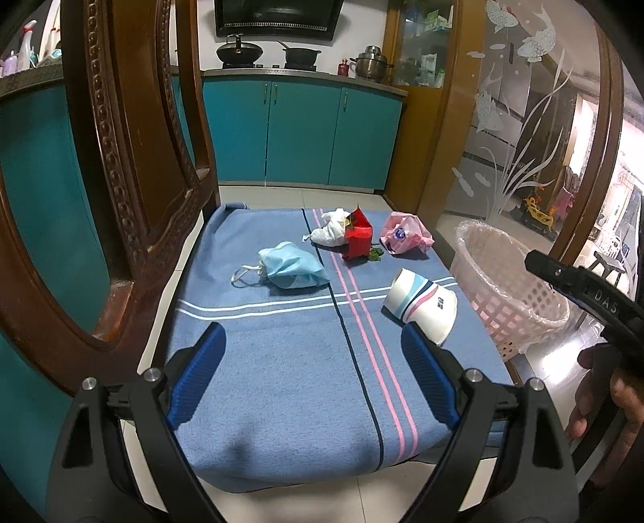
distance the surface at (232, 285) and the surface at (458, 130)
About 1157 mm.

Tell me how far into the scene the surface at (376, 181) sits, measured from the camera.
About 1635 mm.

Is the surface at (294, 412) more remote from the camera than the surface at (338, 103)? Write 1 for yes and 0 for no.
0

